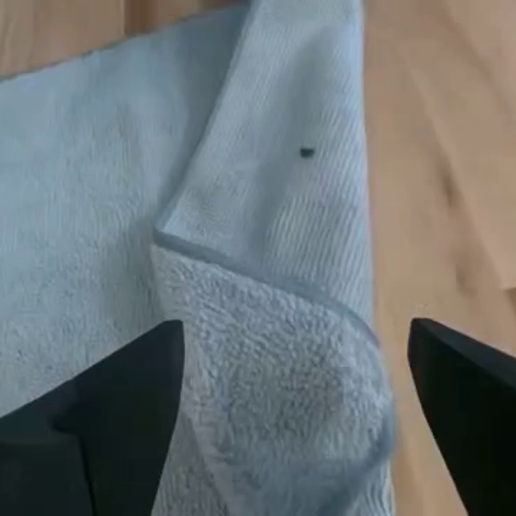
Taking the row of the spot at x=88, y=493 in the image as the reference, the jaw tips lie above it.
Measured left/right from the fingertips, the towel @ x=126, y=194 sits 6.7 cm left.
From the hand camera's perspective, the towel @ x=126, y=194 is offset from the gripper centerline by 1.1 cm up.
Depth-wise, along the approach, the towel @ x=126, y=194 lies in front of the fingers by 10.3 cm.
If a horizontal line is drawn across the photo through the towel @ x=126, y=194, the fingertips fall below it.
